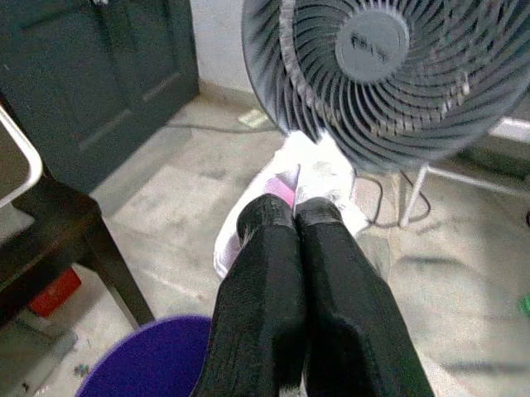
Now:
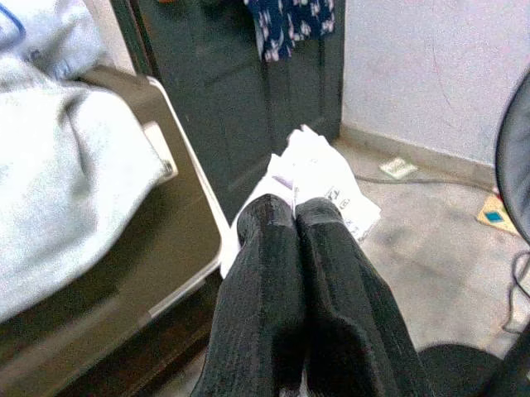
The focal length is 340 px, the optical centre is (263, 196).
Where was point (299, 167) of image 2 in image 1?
moved
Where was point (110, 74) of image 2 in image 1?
out of view
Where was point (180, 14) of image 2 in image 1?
out of view
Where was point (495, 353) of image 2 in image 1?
hidden
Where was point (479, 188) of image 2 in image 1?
hidden
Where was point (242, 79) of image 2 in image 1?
[73, 25]
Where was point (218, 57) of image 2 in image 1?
out of view
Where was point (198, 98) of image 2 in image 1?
[16, 43]
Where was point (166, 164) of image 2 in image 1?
out of view
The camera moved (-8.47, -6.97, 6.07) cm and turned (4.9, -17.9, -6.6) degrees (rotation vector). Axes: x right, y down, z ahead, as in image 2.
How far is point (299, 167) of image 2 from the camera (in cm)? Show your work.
In image 1: it moved, so can't triangulate
Depth by eye ≈ 11.6 cm
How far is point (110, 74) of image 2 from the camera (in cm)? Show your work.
In image 1: out of view, so can't triangulate
Depth by eye ≈ 35.5 cm
